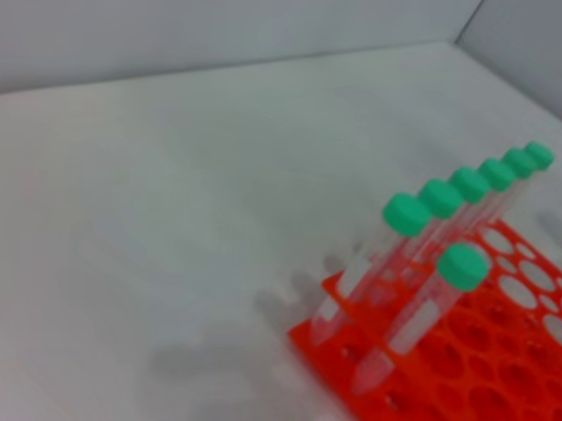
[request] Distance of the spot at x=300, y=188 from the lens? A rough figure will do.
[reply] 47 centimeters or so.
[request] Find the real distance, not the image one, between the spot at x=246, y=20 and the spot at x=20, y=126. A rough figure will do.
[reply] ~25 centimeters
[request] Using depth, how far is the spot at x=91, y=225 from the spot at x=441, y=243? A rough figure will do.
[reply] I'd say 21 centimeters.
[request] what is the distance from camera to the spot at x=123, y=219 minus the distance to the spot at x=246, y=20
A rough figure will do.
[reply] Just about -19 centimeters.
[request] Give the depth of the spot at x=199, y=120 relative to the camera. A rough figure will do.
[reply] I'd estimate 48 centimeters.
